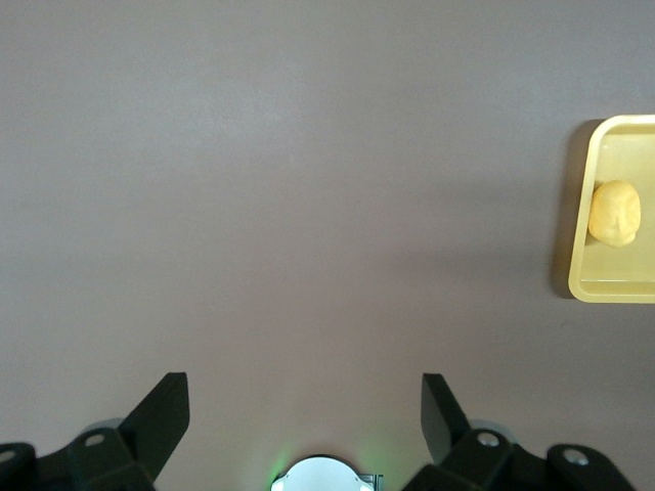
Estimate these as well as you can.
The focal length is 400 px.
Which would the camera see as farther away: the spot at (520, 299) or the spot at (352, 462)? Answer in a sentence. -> Of the pair the spot at (520, 299) and the spot at (352, 462), the one farther out is the spot at (352, 462).
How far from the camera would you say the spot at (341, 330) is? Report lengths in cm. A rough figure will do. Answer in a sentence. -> From the viewpoint of this photo, the spot at (341, 330) is 64cm away.
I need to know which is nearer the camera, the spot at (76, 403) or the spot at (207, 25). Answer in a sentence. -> Of the spot at (76, 403) and the spot at (207, 25), the lower depth value goes to the spot at (207, 25).
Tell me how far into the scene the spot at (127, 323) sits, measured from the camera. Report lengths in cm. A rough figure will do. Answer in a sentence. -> Along the camera's viewing axis, the spot at (127, 323) is 66cm out.
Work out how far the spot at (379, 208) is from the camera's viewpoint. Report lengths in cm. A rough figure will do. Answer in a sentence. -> The camera's distance to the spot at (379, 208) comes out to 59cm.
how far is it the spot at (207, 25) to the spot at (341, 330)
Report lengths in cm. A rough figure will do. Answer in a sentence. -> The spot at (341, 330) lies at a distance from the spot at (207, 25) of about 49cm.
